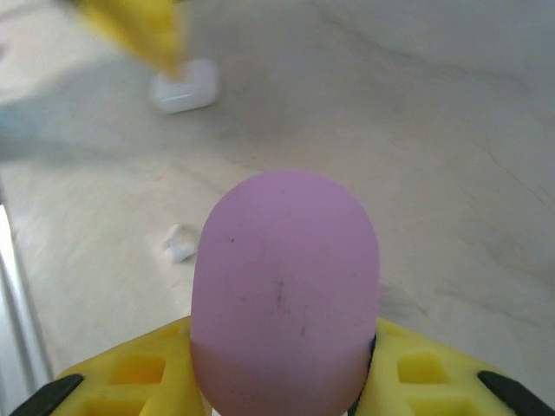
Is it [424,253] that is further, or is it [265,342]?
[424,253]

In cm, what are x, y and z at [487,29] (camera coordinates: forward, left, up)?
(26.8, -17.0, 14.3)

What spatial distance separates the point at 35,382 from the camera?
0.275 meters

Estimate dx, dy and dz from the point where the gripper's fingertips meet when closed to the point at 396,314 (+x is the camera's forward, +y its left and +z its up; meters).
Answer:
(0.140, -0.083, -0.037)

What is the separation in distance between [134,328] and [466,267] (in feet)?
0.828

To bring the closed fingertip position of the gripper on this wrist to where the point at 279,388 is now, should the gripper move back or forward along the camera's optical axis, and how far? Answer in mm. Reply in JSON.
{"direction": "back", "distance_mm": 24}

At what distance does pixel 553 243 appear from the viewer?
8.79 inches

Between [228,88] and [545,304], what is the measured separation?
0.288 meters

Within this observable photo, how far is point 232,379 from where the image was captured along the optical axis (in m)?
0.069

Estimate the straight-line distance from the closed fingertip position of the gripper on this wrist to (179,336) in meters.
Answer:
0.028

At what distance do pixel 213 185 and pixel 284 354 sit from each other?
22.9cm

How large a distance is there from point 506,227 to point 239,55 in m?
0.258

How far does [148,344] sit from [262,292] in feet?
0.095

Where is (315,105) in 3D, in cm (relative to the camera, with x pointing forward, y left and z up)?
(28.4, -3.5, 8.7)

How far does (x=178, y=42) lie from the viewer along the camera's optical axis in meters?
0.110

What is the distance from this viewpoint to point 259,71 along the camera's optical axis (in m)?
0.304

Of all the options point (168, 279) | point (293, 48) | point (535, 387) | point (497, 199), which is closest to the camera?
point (535, 387)

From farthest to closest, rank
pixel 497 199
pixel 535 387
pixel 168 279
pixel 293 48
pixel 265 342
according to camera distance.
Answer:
pixel 293 48, pixel 168 279, pixel 497 199, pixel 535 387, pixel 265 342

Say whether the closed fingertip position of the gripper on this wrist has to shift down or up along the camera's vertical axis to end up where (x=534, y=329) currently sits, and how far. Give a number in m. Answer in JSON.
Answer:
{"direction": "down", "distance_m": 0.041}

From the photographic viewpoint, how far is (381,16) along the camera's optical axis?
29.1 centimetres

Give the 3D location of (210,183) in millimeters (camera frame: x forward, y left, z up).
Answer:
(287, 53, 22)

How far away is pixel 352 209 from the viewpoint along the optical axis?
0.244 ft

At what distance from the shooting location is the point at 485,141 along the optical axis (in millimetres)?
248

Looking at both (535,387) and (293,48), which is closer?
(535,387)

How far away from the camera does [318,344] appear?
68 mm
